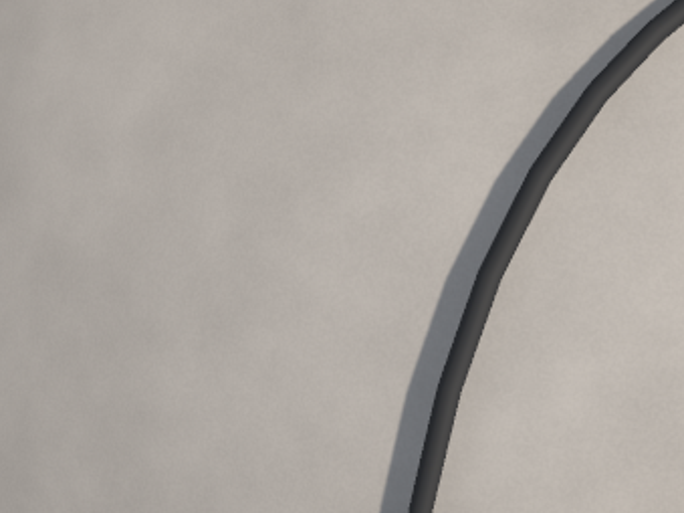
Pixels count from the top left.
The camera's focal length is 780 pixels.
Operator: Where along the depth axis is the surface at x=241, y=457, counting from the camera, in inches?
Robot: 6.9 inches
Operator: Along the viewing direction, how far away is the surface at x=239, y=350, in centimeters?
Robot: 17.6 centimeters
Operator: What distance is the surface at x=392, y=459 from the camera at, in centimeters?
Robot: 16.1 centimeters
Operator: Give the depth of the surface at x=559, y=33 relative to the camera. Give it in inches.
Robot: 6.1 inches
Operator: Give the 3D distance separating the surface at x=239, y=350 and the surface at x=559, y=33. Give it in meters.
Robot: 0.098 meters
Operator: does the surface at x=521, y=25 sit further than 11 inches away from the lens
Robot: no
